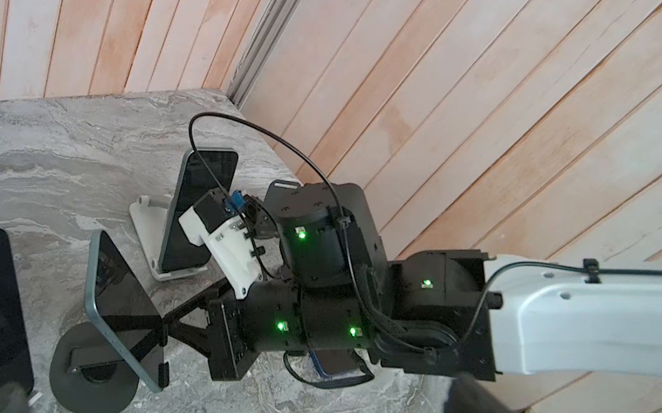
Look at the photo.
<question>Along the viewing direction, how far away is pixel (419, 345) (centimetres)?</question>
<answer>about 32.4 cm</answer>
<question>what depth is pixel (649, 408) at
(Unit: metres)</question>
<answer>about 0.715 m</answer>
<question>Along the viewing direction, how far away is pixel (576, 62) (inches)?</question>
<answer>about 25.3 in</answer>
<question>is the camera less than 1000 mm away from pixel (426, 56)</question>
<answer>yes</answer>
